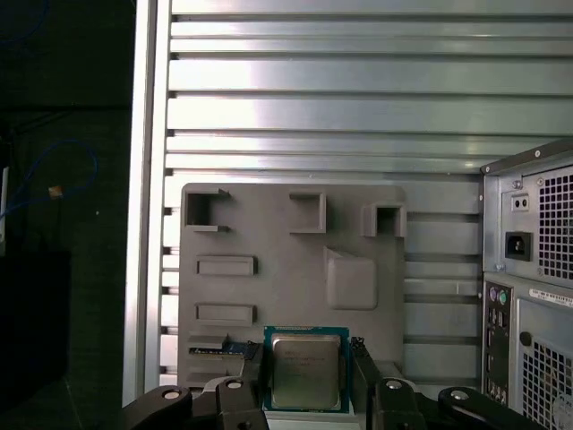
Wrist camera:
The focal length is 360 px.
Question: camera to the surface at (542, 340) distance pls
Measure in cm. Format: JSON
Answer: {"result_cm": 25.0}

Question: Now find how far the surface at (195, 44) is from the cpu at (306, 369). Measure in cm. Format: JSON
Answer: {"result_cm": 33.9}

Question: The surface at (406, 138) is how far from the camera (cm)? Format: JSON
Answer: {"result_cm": 35.0}

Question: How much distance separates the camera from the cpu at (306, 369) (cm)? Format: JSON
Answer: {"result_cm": 15.0}

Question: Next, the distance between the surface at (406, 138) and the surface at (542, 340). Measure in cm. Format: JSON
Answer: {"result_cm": 20.4}

